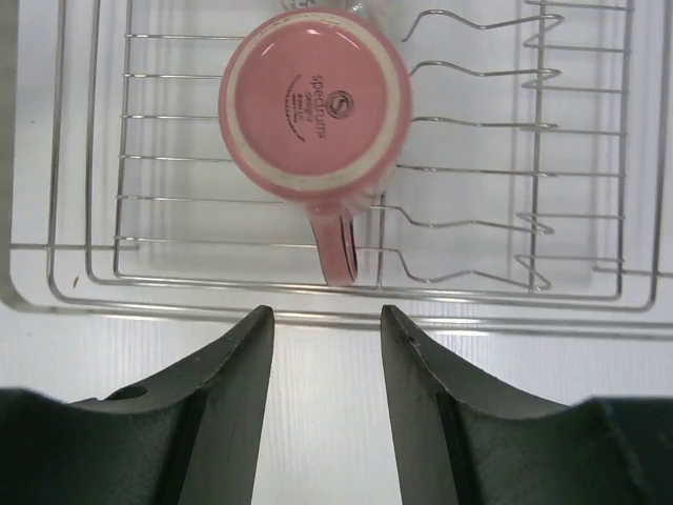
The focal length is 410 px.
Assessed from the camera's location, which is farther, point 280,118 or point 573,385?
point 573,385

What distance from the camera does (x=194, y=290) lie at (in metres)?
0.320

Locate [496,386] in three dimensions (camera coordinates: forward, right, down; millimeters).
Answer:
(78, 30, 25)

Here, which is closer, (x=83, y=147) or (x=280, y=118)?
(x=280, y=118)

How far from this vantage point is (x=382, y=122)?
17.4 centimetres

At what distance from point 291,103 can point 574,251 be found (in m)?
0.251

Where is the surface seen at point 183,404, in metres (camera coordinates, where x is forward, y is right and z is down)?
(0.065, -0.024, 0.023)

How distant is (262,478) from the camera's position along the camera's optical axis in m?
0.318

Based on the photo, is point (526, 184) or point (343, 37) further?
point (526, 184)

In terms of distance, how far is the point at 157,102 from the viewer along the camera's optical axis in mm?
320

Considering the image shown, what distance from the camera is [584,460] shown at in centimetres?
3.5

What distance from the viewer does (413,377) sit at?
0.090m

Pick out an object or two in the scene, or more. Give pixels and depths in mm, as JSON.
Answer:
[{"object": "pink mug", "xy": [313, 110], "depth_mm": 176}]

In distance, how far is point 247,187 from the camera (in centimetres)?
31.8

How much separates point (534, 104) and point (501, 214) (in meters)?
0.088

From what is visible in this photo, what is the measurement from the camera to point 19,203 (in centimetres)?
32.4

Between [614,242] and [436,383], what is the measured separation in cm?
30.5

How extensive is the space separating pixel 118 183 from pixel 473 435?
339 mm
